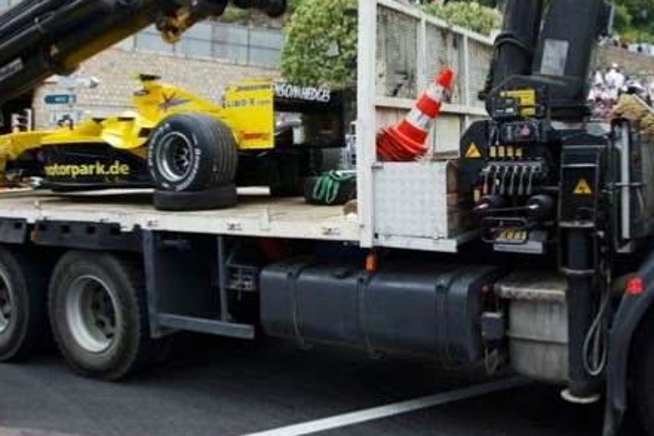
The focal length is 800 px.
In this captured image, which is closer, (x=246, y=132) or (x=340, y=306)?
(x=340, y=306)

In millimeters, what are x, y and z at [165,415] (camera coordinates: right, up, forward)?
(-1029, -1269, 5410)

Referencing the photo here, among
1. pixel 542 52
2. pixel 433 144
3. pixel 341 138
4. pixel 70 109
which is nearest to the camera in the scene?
pixel 542 52

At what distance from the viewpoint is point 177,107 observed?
6.64 metres

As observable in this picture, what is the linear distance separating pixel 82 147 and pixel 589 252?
469cm

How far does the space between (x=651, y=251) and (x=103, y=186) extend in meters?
4.71

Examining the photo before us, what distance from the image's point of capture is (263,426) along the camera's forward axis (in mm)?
5134

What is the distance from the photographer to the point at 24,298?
657cm

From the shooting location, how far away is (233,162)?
19.4ft

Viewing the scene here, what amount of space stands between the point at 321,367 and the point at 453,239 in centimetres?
231

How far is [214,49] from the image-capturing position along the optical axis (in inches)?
1213

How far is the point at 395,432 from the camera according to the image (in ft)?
16.2

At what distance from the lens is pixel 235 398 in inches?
225

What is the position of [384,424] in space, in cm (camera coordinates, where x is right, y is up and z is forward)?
(37, -128, 507)

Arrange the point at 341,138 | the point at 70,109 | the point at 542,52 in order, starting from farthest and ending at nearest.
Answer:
the point at 70,109, the point at 341,138, the point at 542,52

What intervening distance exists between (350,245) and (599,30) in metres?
2.06

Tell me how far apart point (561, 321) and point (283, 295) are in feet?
5.70

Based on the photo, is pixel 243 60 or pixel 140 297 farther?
pixel 243 60

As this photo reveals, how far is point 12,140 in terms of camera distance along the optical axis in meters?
8.25

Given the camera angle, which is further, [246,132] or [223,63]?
[223,63]

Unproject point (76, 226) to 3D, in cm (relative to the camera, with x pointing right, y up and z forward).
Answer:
(-181, -5, 605)

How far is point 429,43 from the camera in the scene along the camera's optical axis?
576 centimetres

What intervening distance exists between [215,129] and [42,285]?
6.58ft
